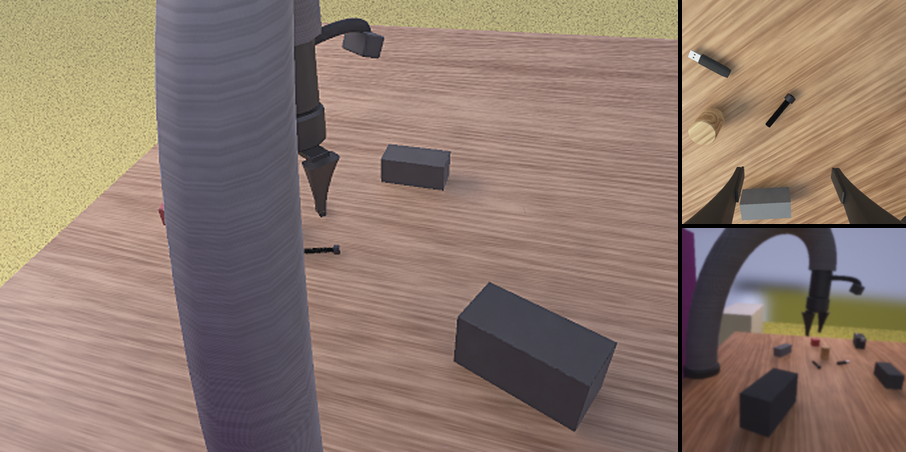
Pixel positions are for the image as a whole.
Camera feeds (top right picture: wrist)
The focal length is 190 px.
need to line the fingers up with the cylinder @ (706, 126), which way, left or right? left
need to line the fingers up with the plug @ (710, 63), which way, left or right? left
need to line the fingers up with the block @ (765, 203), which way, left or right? left
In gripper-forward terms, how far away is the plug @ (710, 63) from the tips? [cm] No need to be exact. 8cm
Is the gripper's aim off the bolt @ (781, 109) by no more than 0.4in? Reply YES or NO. NO
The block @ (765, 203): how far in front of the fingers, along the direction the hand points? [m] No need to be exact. 0.07m
